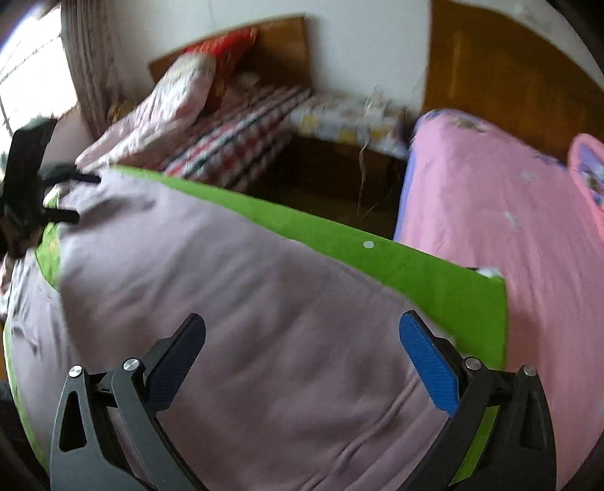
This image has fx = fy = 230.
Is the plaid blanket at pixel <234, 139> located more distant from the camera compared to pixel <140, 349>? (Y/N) Y.
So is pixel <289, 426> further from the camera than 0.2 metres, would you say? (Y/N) N.
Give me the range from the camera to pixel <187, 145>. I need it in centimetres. I'd say 77.8 centimetres.
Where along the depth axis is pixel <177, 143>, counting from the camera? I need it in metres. About 0.797 metres from the camera.
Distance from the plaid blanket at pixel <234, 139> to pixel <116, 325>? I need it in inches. About 30.7 inches.
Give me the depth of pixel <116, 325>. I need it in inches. Estimated at 6.2 inches.
